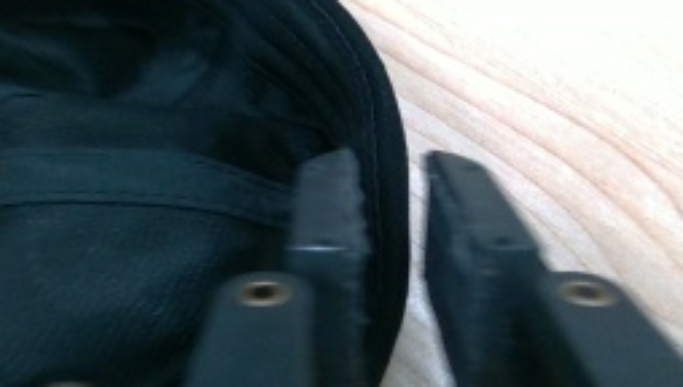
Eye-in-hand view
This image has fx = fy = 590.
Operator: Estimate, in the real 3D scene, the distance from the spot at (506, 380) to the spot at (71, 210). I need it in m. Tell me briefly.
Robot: Around 0.08 m, point to point.
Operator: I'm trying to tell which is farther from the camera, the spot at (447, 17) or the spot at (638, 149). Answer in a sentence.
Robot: I'd go with the spot at (447, 17).
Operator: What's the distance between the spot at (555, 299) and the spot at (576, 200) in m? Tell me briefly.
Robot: Straight line: 0.09 m.
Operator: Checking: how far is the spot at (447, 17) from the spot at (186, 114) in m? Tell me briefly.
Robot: Roughly 0.09 m in a straight line.
